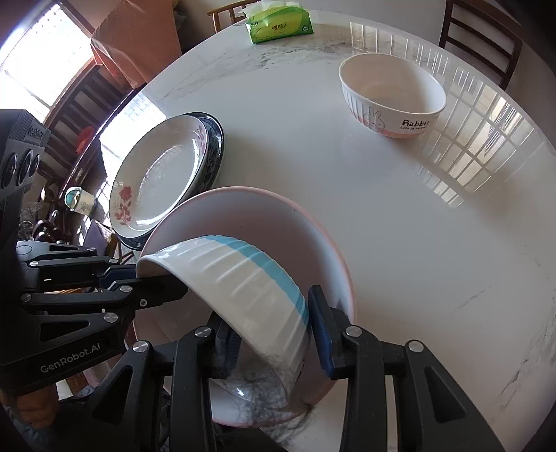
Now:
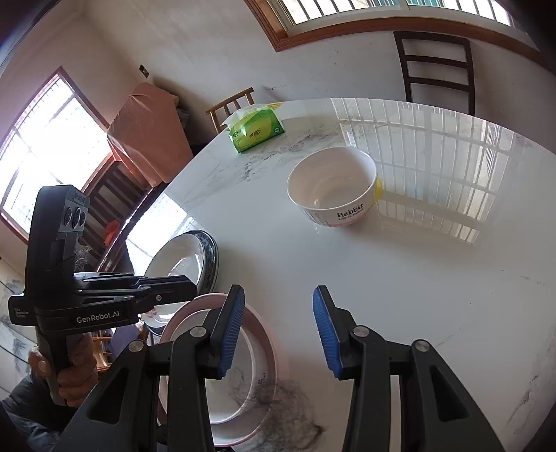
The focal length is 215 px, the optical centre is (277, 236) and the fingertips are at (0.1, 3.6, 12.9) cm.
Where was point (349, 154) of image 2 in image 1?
[410, 69]
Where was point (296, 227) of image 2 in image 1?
[328, 126]
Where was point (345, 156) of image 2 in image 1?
[404, 69]
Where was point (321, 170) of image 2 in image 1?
[372, 73]
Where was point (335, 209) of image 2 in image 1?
[403, 113]
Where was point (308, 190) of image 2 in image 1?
[354, 87]
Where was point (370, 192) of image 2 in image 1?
[438, 113]
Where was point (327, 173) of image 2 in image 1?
[378, 78]
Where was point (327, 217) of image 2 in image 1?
[387, 120]
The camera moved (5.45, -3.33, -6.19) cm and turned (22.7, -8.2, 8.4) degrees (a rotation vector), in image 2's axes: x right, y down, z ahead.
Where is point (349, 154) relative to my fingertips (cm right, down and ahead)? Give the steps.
Same point in image 1: (410, 69)
Lens distortion: too large to triangulate
Depth by eye ≈ 25.5 cm
Right of the camera ≈ 9.5 cm
Down from the camera ≈ -10.7 cm
Offset = (right, down, depth) − fingertips = (9.5, -10.7, 25.5) − (0.1, 3.6, 12.9) = (9.4, -14.3, 12.6) cm
If I closed now, would that point be between the fingertips? no
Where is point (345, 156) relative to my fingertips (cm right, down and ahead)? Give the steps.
Same point in image 1: (404, 69)
Lens distortion: too large to triangulate
Depth by eye ≈ 26.1 cm
Right of the camera ≈ 9.1 cm
Down from the camera ≈ -10.6 cm
Offset = (right, down, depth) − fingertips = (9.1, -10.6, 26.1) − (0.1, 3.6, 12.9) = (9.0, -14.2, 13.2) cm
If I closed now, would that point be between the fingertips? no
